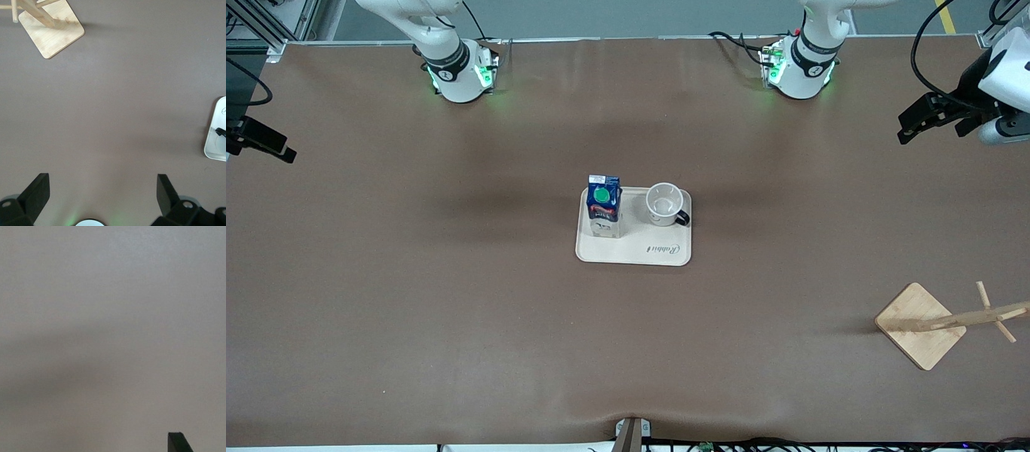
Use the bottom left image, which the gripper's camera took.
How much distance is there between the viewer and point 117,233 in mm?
584

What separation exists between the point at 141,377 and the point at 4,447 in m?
0.355

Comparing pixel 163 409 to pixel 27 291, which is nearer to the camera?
pixel 27 291

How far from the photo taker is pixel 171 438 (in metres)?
0.140

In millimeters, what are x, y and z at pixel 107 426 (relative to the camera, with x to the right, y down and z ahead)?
(-14, 197, 665)

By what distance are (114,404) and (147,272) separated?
0.977 feet

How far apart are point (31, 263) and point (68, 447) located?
41.9 cm

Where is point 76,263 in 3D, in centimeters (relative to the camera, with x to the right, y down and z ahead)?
(-7.6, -15.4, 59.3)

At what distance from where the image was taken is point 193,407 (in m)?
0.663

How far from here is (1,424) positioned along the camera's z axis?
0.657m

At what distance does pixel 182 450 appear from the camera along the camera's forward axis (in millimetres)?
131

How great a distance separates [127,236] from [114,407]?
0.368 meters

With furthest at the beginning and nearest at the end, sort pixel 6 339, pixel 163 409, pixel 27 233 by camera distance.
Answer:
pixel 163 409 > pixel 6 339 > pixel 27 233

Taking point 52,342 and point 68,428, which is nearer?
point 52,342

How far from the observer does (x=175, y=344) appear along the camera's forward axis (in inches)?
24.92

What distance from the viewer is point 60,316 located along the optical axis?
2.013ft

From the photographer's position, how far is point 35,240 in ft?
1.908

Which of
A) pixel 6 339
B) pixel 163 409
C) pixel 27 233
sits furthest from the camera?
pixel 163 409

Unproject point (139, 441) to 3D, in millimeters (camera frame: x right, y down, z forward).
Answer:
(60, 234, 675)

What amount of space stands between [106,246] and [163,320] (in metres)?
0.194

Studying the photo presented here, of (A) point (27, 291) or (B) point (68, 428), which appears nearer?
(A) point (27, 291)

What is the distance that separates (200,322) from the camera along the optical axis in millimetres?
625

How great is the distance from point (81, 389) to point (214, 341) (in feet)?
1.005
